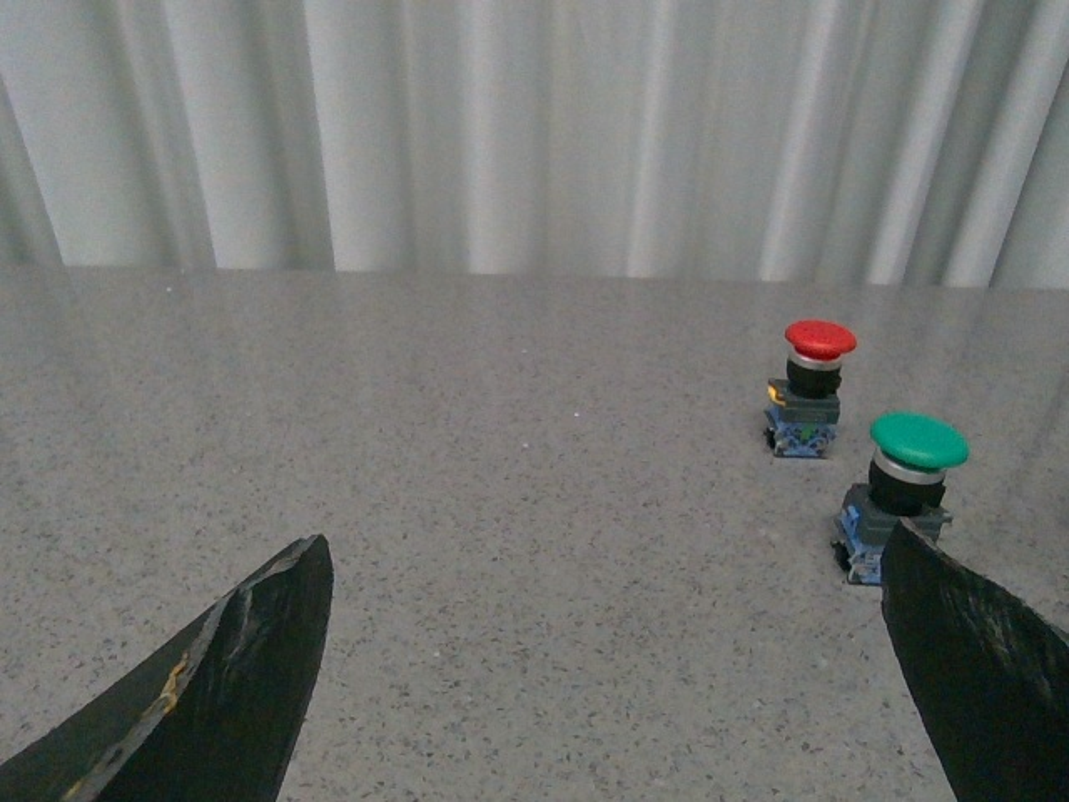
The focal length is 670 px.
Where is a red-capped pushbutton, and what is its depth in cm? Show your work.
Pixel: (822, 341)
Edges: (787, 340), (856, 340)
Size in pixels = 856 - 787 = 69 px
Actual size ≈ 3.6 cm
Distance = focal length · actual size / size in pixels = 670 · 3.6 / 69 = 35.0 cm
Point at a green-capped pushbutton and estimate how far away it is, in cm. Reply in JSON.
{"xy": [926, 443], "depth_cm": 27.6}
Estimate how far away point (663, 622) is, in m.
0.29
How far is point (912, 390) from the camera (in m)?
0.48
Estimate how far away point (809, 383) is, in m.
0.38
